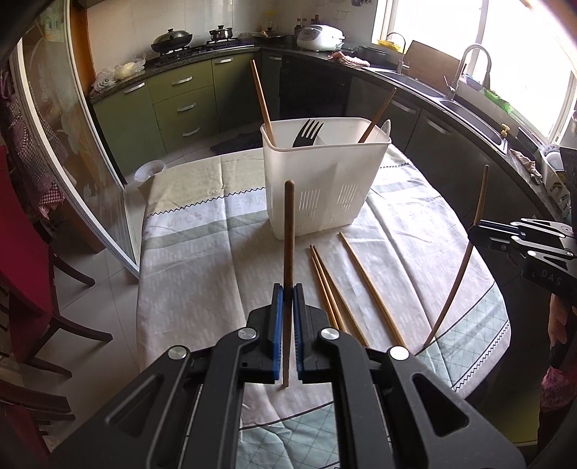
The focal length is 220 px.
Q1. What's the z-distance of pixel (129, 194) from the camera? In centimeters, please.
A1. Approximately 134.4 cm.

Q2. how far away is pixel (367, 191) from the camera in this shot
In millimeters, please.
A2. Estimated at 285 mm.

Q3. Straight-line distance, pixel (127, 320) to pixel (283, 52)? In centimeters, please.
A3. About 184.2 cm.

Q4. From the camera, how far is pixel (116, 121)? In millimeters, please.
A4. I'd estimate 1004 mm.

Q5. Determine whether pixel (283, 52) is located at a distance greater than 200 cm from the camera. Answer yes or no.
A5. No

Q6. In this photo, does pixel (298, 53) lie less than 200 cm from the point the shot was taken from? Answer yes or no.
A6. Yes

